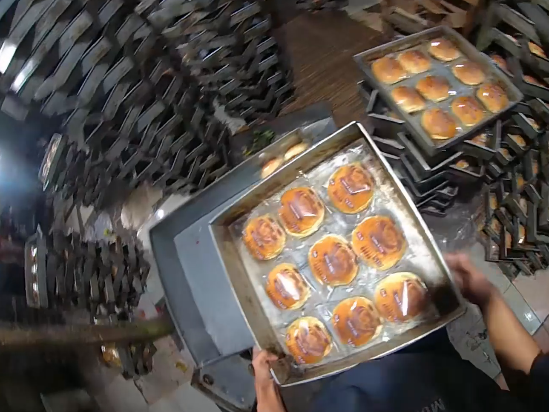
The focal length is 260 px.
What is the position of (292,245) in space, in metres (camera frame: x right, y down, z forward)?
(0.037, 0.086, 0.566)

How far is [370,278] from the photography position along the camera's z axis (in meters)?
0.47

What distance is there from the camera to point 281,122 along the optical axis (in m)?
1.74

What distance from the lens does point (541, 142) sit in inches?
25.35

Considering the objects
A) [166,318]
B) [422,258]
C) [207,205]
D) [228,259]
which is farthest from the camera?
[166,318]

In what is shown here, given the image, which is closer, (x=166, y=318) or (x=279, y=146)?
(x=279, y=146)

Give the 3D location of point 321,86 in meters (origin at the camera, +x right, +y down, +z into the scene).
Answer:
(0.320, -0.906, 1.810)

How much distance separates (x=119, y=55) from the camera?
81.0 cm

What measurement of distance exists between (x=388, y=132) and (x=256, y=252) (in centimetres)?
62.4

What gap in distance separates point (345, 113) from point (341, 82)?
0.36 meters

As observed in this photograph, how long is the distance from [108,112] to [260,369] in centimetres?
105.1

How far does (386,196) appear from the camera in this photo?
479 millimetres

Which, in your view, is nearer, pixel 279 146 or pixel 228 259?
pixel 228 259

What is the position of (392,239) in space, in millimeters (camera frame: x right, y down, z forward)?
(207, 60, 430)

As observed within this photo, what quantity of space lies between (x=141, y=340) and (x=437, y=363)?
181.3 cm

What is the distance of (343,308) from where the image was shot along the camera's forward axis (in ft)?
1.49

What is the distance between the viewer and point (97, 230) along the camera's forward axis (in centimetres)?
237.7

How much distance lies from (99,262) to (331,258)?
1.78 m

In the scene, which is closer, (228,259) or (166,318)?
(228,259)

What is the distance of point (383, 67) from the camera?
67.9 cm

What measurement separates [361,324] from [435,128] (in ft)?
1.74

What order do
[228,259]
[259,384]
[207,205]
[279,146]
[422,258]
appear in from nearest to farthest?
[422,258] < [259,384] < [228,259] < [279,146] < [207,205]

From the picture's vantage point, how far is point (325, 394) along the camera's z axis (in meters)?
0.40
